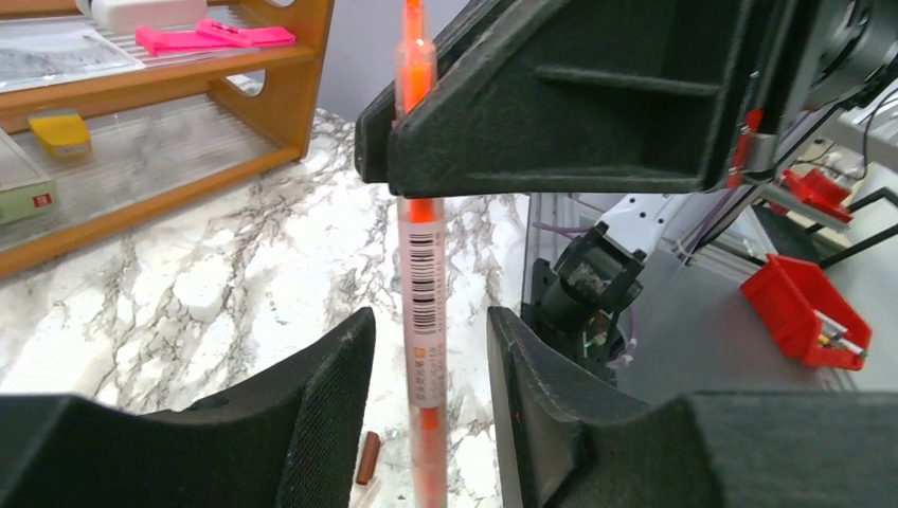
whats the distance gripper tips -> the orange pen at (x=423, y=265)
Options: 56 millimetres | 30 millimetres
56 millimetres
